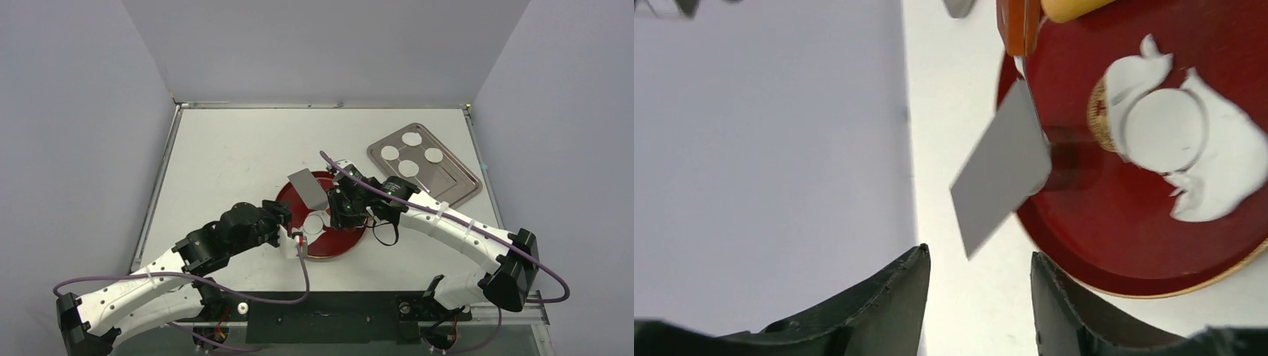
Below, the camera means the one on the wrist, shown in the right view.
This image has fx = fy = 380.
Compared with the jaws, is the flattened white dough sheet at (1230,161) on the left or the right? right
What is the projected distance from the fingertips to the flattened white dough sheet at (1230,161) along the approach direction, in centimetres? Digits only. 9.9
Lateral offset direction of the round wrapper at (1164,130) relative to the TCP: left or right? right
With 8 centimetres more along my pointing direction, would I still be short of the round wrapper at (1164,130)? Yes.
